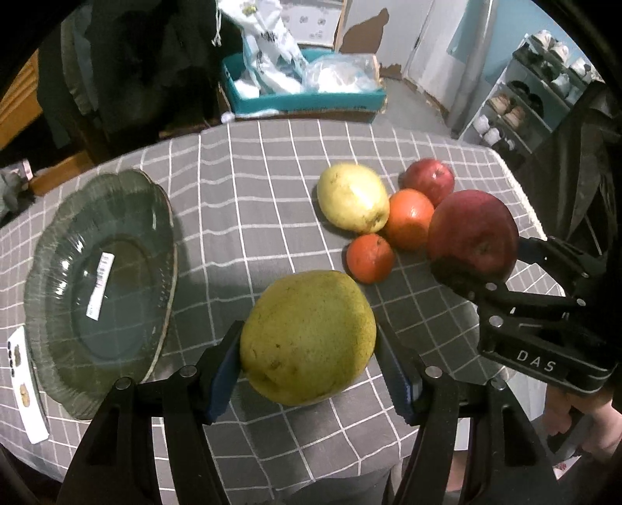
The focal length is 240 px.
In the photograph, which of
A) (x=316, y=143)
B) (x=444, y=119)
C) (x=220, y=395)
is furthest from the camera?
(x=444, y=119)

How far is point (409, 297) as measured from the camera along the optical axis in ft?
0.771

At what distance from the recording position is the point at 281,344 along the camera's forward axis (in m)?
0.083

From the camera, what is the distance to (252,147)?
0.259m

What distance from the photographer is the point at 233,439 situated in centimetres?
13.9

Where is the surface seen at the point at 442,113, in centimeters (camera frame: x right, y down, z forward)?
(93.4, -104.4, 123.7)

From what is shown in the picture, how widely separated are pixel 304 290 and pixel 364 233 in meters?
0.146

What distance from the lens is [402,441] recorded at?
0.148 metres

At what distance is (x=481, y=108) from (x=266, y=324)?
53.63 inches

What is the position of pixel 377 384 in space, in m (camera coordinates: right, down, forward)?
(0.060, 0.107, 0.184)

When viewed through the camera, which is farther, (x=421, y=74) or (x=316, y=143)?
(x=421, y=74)

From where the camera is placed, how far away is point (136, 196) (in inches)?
6.83

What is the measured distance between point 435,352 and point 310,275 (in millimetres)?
180

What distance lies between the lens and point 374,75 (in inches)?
15.59

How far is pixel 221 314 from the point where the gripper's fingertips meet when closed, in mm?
82

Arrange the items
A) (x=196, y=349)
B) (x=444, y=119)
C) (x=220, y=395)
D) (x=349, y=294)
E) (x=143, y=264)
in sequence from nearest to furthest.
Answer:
1. (x=220, y=395)
2. (x=349, y=294)
3. (x=196, y=349)
4. (x=143, y=264)
5. (x=444, y=119)

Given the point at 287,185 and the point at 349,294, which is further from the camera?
the point at 287,185

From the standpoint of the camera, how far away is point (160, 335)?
12.4 centimetres

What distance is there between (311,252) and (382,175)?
0.534 feet

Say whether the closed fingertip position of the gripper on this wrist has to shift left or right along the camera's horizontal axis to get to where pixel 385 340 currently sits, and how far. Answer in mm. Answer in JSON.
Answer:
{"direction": "right", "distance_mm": 33}

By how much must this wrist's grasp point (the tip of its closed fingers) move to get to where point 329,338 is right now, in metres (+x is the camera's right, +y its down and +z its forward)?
(0.007, -0.007, -0.046)

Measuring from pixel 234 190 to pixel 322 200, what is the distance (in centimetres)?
9.0

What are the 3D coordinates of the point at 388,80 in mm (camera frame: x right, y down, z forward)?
(581, -1337, 1313)

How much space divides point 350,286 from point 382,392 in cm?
13.7

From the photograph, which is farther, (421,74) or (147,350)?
(421,74)

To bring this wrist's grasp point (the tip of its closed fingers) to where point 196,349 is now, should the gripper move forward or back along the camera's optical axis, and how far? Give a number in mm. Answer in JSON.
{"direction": "forward", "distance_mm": 32}

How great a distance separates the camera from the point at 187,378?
0.068 m
